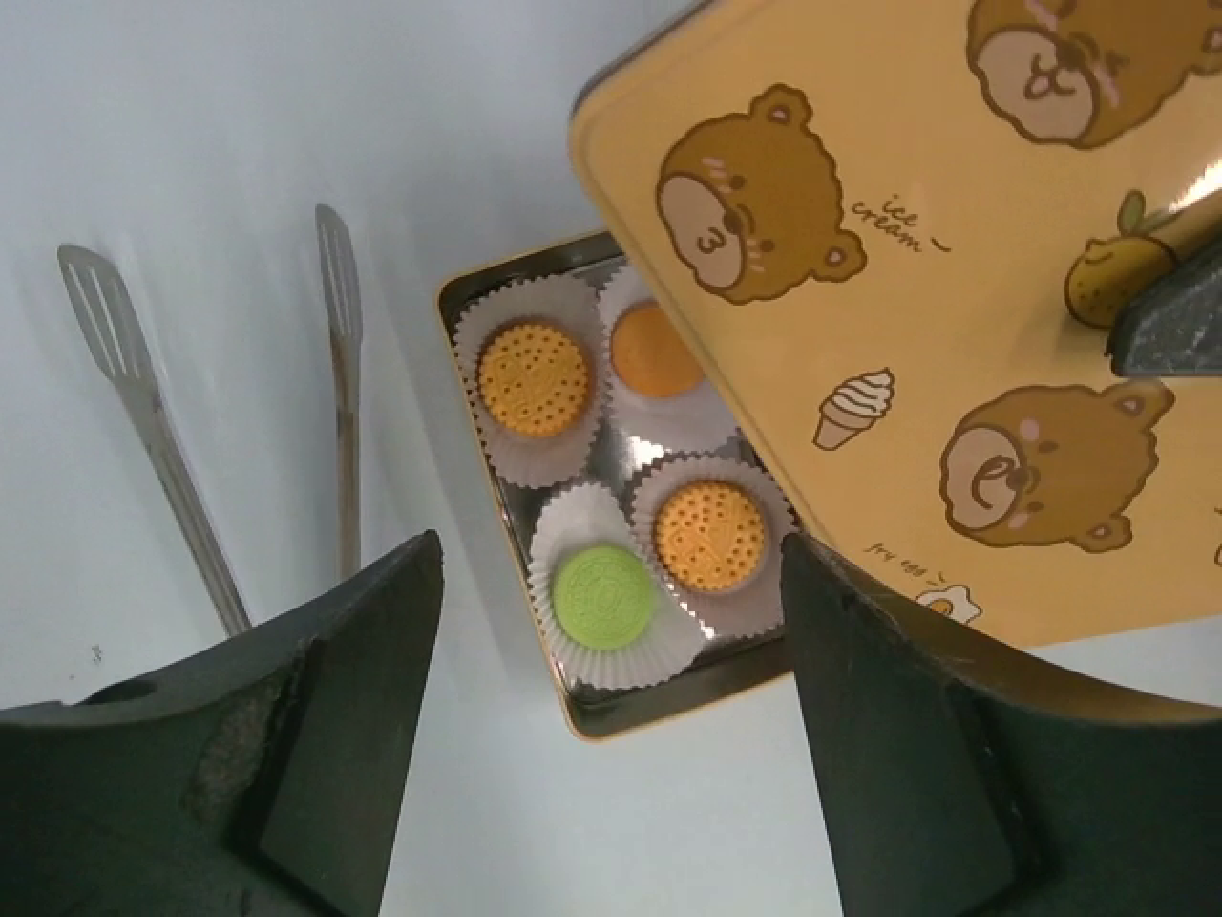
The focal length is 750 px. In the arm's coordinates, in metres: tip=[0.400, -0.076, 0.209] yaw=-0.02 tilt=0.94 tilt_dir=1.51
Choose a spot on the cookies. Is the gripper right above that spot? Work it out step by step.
Cookies: pixel (535, 375)
Going straight down, the gripper lands at: (594, 527)
Offset right in the image ≈ -0.025 m
Offset up in the image ≈ 0.067 m
Image right, in the arm's axes = (cos(yaw), sin(yaw)) = (cos(-0.02), sin(-0.02)) = (1.000, -0.020)
Image up, in the arm's axes = (-sin(yaw), cos(yaw)) = (0.020, 1.000)
Move = offset right × image right + offset up × image up = -0.025 × (1.000, -0.020) + 0.067 × (0.020, 1.000) = (-0.024, 0.068) m
Target = tip + move = (0.400, -0.076) + (-0.024, 0.068) = (0.376, -0.008) m
Distance to move = √((-0.024)² + 0.068²) = 0.072 m
Lined up (within 0.02 m)? 0.072 ≥ 0.02, so no
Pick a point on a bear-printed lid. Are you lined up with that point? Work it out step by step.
Bear-printed lid: pixel (898, 287)
Going straight down, the gripper lands at: (594, 527)
Offset right in the image ≈ 0.059 m
Offset up in the image ≈ 0.054 m
Image right, in the arm's axes = (cos(yaw), sin(yaw)) = (cos(-0.02), sin(-0.02)) = (1.000, -0.020)
Image up, in the arm's axes = (-sin(yaw), cos(yaw)) = (0.020, 1.000)
Move = offset right × image right + offset up × image up = 0.059 × (1.000, -0.020) + 0.054 × (0.020, 1.000) = (0.060, 0.053) m
Target = tip + move = (0.400, -0.076) + (0.060, 0.053) = (0.460, -0.023) m
Distance to move = √(0.060² + 0.053²) = 0.080 m
Lined up (within 0.02 m)? 0.080 ≥ 0.02, so no
